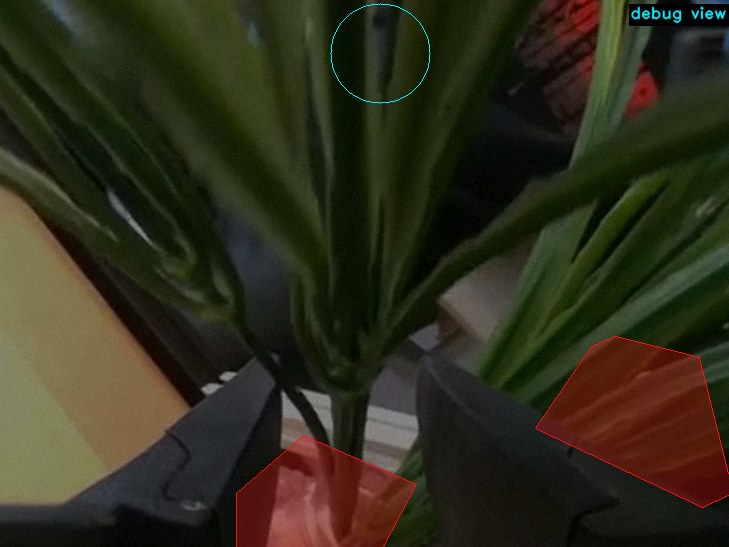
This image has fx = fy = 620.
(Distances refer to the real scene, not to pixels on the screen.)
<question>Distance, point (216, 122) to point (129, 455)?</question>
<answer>Going straight from point (216, 122) to point (129, 455) covers 8.5 inches.</answer>
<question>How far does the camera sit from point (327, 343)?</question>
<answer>The estimated depth of point (327, 343) from the camera is 3.8 inches.</answer>
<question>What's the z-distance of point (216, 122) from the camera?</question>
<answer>Point (216, 122) appears at a camera distance of 2.9 inches.</answer>
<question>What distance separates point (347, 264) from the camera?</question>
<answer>Along the camera's viewing axis, point (347, 264) is 3.5 inches out.</answer>
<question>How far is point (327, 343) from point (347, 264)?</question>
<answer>The estimated distance from point (347, 264) to point (327, 343) is 0.6 inches.</answer>
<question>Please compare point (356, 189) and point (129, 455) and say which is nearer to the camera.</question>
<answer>Out of point (356, 189) and point (129, 455), closest to the camera is point (356, 189).</answer>
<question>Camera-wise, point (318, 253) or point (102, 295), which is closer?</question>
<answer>In the depth comparison of point (318, 253) and point (102, 295), the closer one is point (318, 253).</answer>
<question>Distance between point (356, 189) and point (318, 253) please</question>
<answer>distance from point (356, 189) to point (318, 253) is roughly 0.4 inches</answer>
